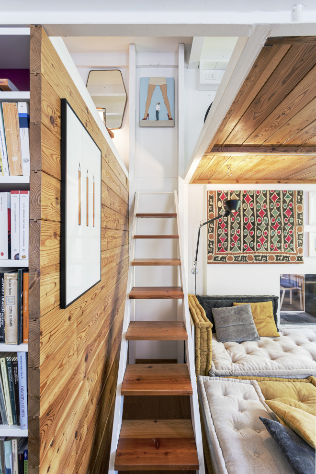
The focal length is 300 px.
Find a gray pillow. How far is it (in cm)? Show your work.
Location: (235, 324)
Edges: (213, 316), (258, 334)
Apparent size = √((258 − 213)² + (334 − 316)²) = 48 px
Actual size ≈ 44.4 cm
Depth = focal length × actual size ÷ apparent size = 300 × 44.4 ÷ 48 = 277.5 cm
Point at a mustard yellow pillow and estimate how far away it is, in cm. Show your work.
Location: (263, 318)
Edges: (254, 303), (274, 337)
Apparent size = √((274 − 254)² + (337 − 303)²) = 39 px
Actual size ≈ 37.3 cm
Depth = focal length × actual size ÷ apparent size = 300 × 37.3 ÷ 39 = 286.9 cm
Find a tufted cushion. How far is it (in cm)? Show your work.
Location: (230, 301)
Edges: (200, 304), (277, 302)
Apparent size = √((277 − 200)² + (304 − 302)²) = 77 px
Actual size ≈ 74.6 cm
Depth = focal length × actual size ÷ apparent size = 300 × 74.6 ÷ 77 = 290.6 cm
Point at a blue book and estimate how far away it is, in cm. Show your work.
Location: (22, 389)
Edges: (21, 352), (23, 429)
Apparent size = √((23 − 21)² + (429 − 352)²) = 77 px
Actual size ≈ 27.1 cm
Depth = focal length × actual size ÷ apparent size = 300 × 27.1 ÷ 77 = 105.6 cm
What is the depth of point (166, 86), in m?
2.77
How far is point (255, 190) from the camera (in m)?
3.14
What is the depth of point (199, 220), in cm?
313.4
